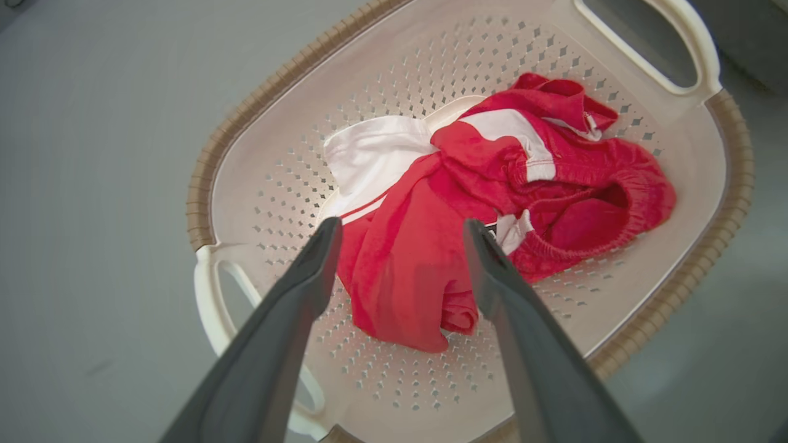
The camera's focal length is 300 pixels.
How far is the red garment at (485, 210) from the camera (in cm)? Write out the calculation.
Actual span: about 24.5 cm
Edges: (348, 291), (610, 138)
Span in pixels = sqrt((610 - 348)^2 + (291 - 138)^2) = 303 px
Distance from the camera = focal length * actual span / span in pixels = 300 * 24.5 / 303 = 24.3 cm
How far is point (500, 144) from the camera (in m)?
0.259
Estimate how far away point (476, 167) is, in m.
0.259
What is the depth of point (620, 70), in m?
0.202
